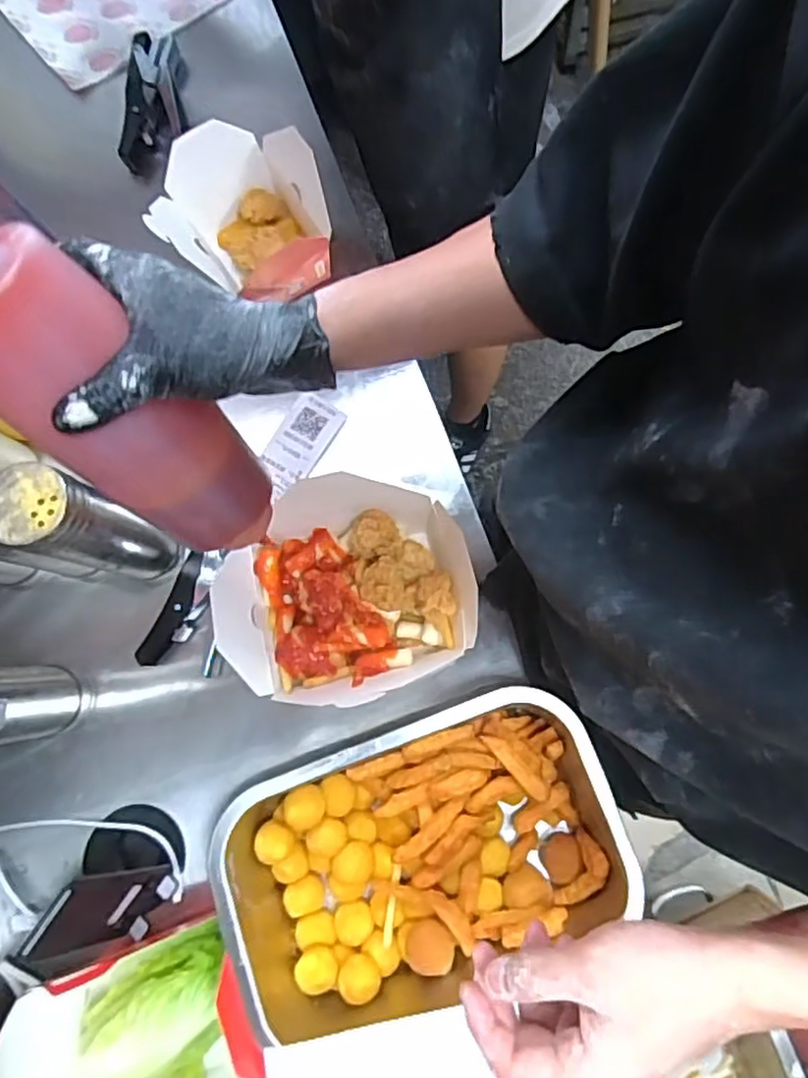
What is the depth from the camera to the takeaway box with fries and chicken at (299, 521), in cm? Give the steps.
Edges: (209, 593), (478, 593)
Real size across the view ≈ 23.8 cm
Size in pixels = 478 − 209 = 269 px
Focal length ≈ 660 px
Distance from the camera = focal length × real size / size in pixels = 660 × 23.8 / 269 = 58.4 cm
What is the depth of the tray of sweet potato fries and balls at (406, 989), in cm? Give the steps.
Edges: (223, 938), (611, 793)
Real size across the view ≈ 34.5 cm
Size in pixels = √((611 − 223)² + (938 − 793)²) = 414 px
Distance from the camera = focal length × real size / size in pixels = 660 × 34.5 / 414 = 55.0 cm
